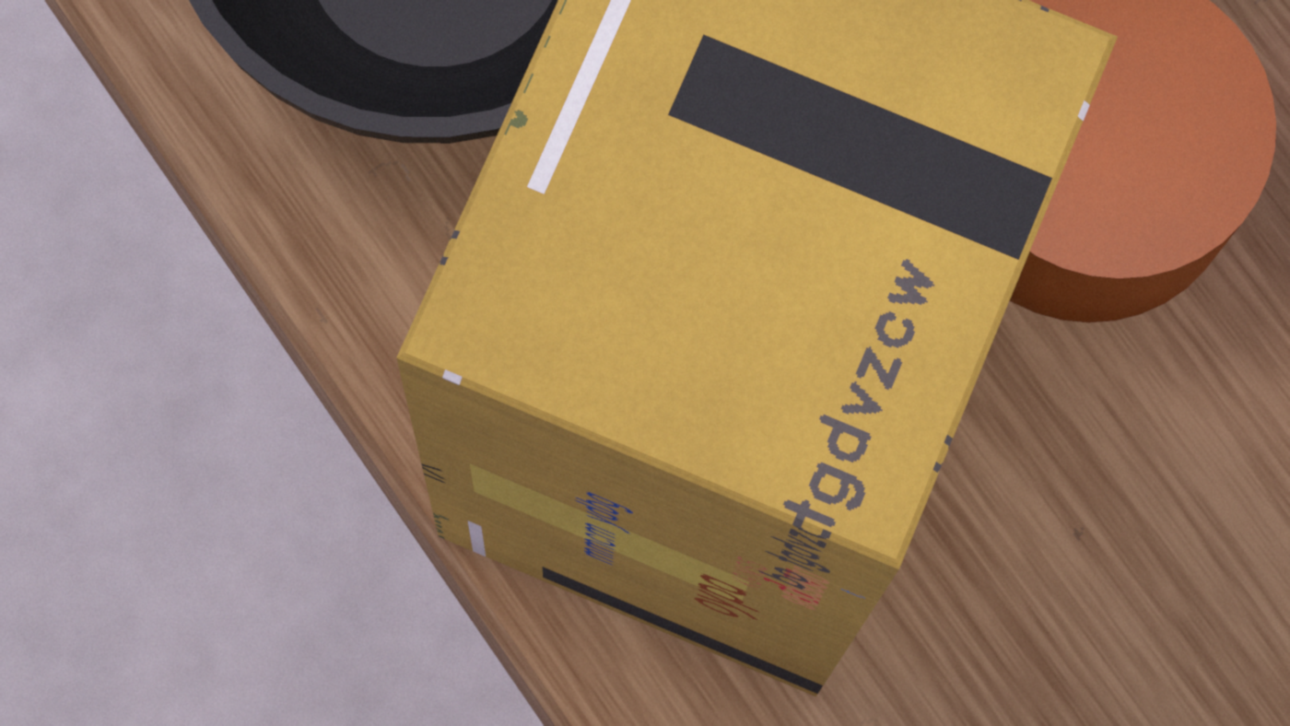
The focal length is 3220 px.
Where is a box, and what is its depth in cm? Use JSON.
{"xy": [737, 300], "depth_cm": 37.1}
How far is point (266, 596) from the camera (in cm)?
126.7
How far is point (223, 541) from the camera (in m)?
1.271
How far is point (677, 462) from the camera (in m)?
0.367
